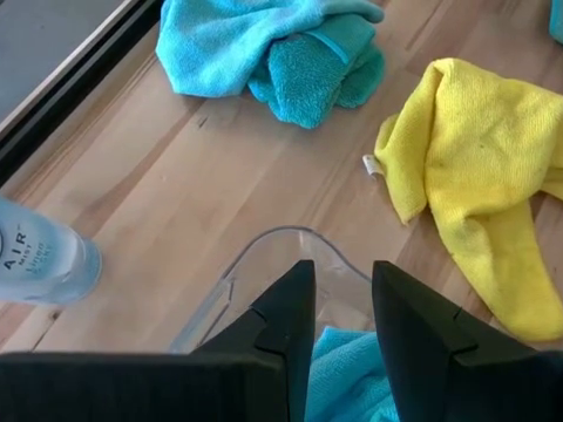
[INFO] the surface at x=400, y=100 z distance from camera (inches): 14
[INFO] dist the surface at x=374, y=127 to the teal towel located at x=340, y=375 (inches): 9
[INFO] the teal towel located at x=340, y=375 range from camera (inches): 9
[INFO] the surface at x=374, y=127 camera range (inches): 14
[INFO] larger camera distance the surface at x=198, y=99 or the surface at x=504, y=271: surface at x=198, y=99
[INFO] the surface at x=400, y=100 → the surface at x=201, y=246 length (inches): 9
[INFO] the surface at x=163, y=52 camera depth (inches): 14
[INFO] camera-to-surface at x=201, y=246 distance (inches): 13
